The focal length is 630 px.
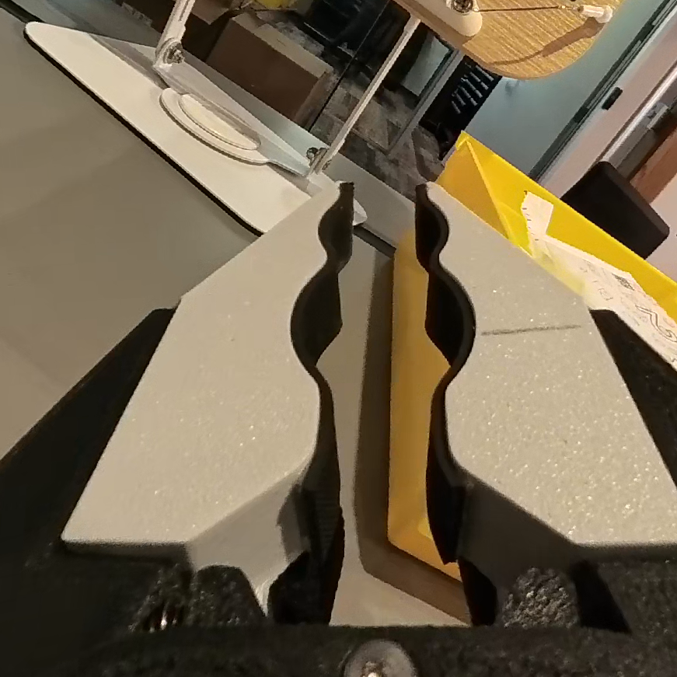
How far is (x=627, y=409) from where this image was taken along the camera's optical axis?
0.078m

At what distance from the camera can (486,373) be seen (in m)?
0.085

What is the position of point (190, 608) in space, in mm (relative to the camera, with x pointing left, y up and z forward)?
(13, -25, 66)

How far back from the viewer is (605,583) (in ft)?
0.208

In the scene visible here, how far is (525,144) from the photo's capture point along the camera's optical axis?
4.217 m

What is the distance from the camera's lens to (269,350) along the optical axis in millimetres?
91

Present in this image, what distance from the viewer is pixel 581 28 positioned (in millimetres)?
346

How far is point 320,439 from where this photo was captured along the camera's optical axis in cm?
7.8

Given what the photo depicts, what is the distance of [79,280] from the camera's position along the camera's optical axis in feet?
0.790

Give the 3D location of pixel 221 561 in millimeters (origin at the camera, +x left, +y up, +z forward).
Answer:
(11, -22, 70)

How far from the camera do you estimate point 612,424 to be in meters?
0.077
